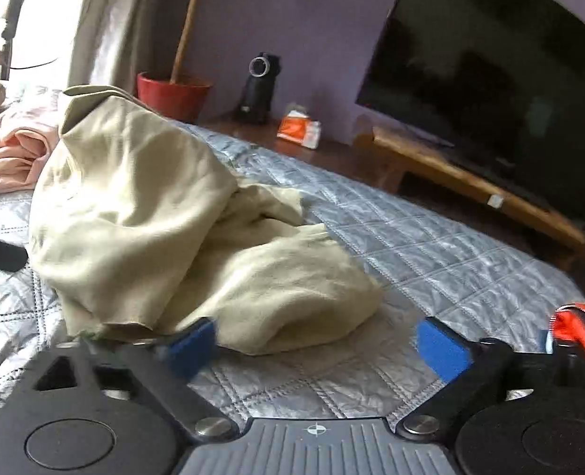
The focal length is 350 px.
### Okay, the rumpled lobe seen at x=292, y=290 versus point x=377, y=354: which one's closer to the camera?
rumpled lobe seen at x=292, y=290

### how far is it the rumpled lobe seen at x=292, y=290 to point x=325, y=311
Give it in m.
0.03

### How far is point x=337, y=197 from where the picture was taken (m)?
0.43

### For my depth test, please say which of point x=210, y=7 and point x=166, y=396 is the farther object.
point x=210, y=7

### Please tell me the depth of point x=266, y=92 as seen from the camera. Give it in m.
1.05

